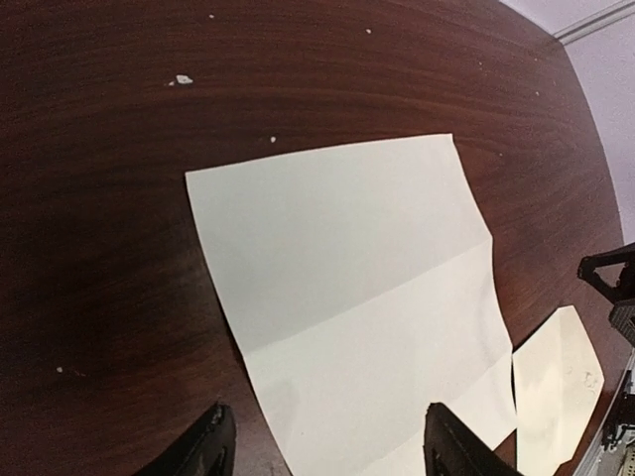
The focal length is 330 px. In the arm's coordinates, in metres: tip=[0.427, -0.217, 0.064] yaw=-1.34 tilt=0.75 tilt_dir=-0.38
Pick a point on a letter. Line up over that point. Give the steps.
Letter: pixel (357, 307)
Spot straight below the gripper: (270, 382)
Error right in the picture ≈ 0.046 m
Error up in the picture ≈ 0.035 m
Picture right, in the arm's axes = (cos(yaw), sin(yaw)) = (cos(-1.34), sin(-1.34)) = (0.229, -0.973)
Picture up, in the arm's axes = (-sin(yaw), cos(yaw)) = (0.973, 0.229)
Move = error right * picture right + error up * picture up = 0.046 * (0.229, -0.973) + 0.035 * (0.973, 0.229) = (0.045, -0.037) m
Target = tip + move = (0.427, -0.217) + (0.045, -0.037) = (0.472, -0.254) m
Length of the move = sqrt(0.045^2 + (-0.037)^2) = 0.058 m
Lined up to begin with (within 0.02 m)? 0.058 >= 0.02, so no
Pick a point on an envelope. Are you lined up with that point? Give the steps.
Envelope: pixel (556, 387)
Spot straight below the gripper: (270, 382)
Error right in the picture ≈ 0.309 m
Error up in the picture ≈ -0.060 m
Picture right, in the arm's axes = (cos(yaw), sin(yaw)) = (cos(-1.34), sin(-1.34)) = (0.229, -0.973)
Picture up, in the arm's axes = (-sin(yaw), cos(yaw)) = (0.973, 0.229)
Move = error right * picture right + error up * picture up = 0.309 * (0.229, -0.973) + (-0.060) * (0.973, 0.229) = (0.012, -0.314) m
Target = tip + move = (0.427, -0.217) + (0.012, -0.314) = (0.439, -0.531) m
Length of the move = sqrt(0.012^2 + (-0.314)^2) = 0.314 m
Lined up (within 0.02 m)? 0.314 >= 0.02, so no
